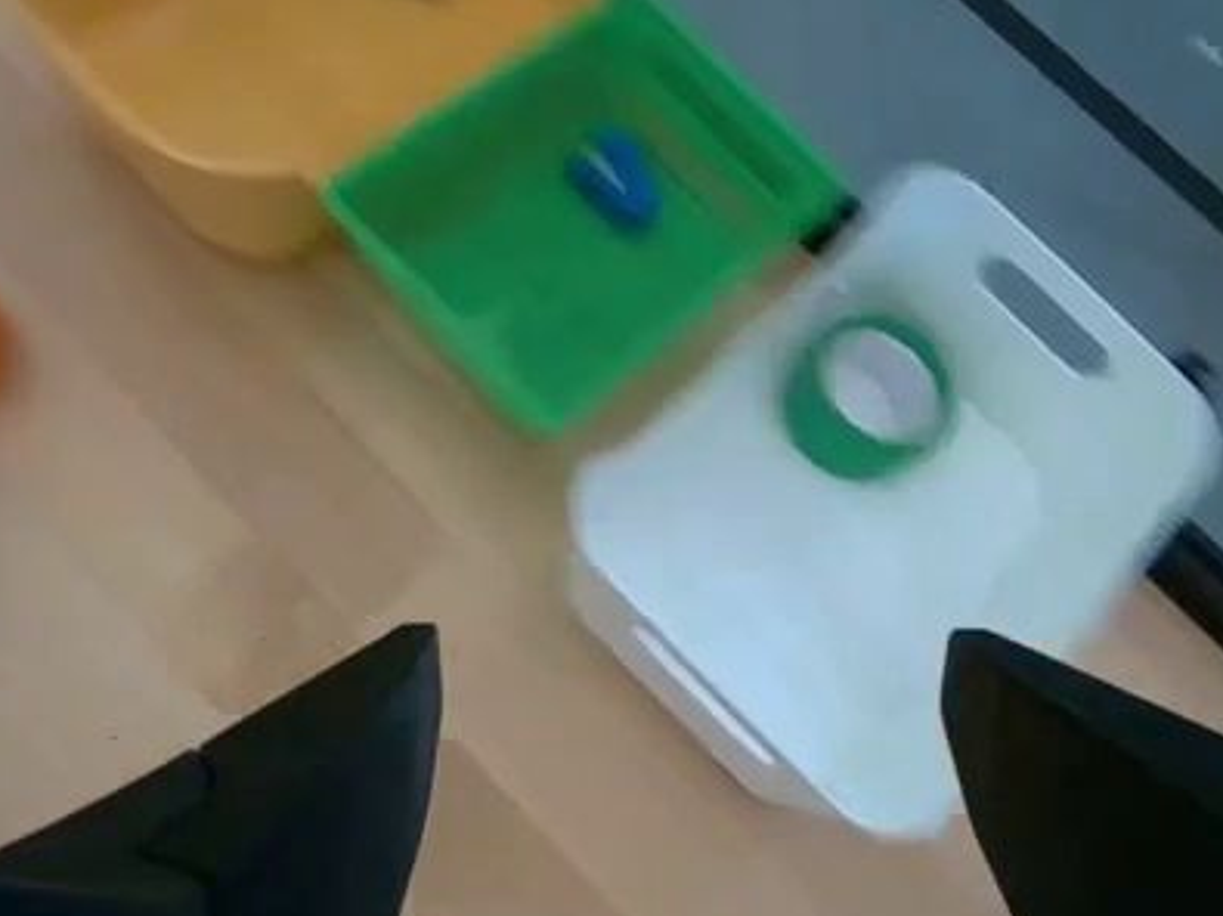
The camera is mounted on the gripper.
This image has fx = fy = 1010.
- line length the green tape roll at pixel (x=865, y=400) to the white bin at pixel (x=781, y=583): 7.6cm
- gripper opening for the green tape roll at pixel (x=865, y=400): 6.3cm
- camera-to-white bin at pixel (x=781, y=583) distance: 37.0cm
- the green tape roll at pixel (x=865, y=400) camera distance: 37.9cm
